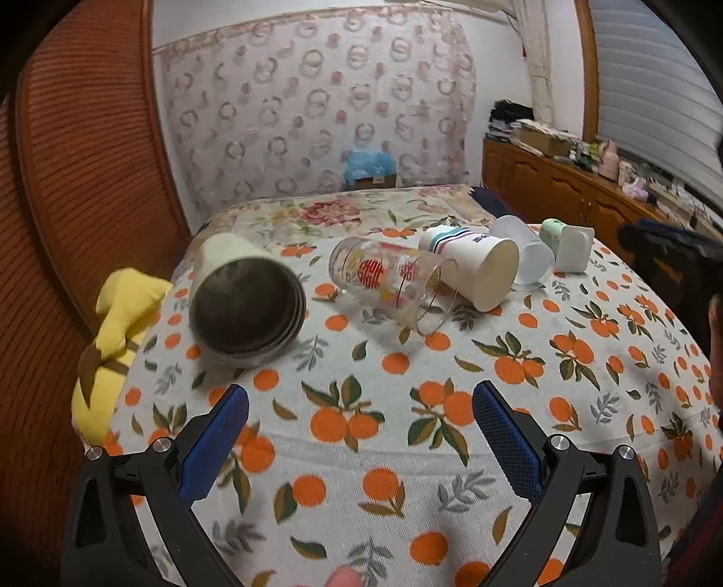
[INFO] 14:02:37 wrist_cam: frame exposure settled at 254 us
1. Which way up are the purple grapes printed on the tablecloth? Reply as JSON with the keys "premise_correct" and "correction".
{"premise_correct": false, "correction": "The tablecloth is printed with orange fruit and leaves, not purple grapes."}
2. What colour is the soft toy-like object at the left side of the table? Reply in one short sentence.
It is yellow.
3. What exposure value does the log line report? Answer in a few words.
254 us
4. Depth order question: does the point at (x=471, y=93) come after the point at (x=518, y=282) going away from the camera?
yes
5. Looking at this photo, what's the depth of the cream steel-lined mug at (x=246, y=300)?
It's 24.4 centimeters away.
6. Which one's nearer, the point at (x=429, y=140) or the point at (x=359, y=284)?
I'd say the point at (x=359, y=284).
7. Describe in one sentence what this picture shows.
Several cups and mugs lie on their sides on a patterned tablecloth in a room, with the two jaws of a gripper in the foreground.
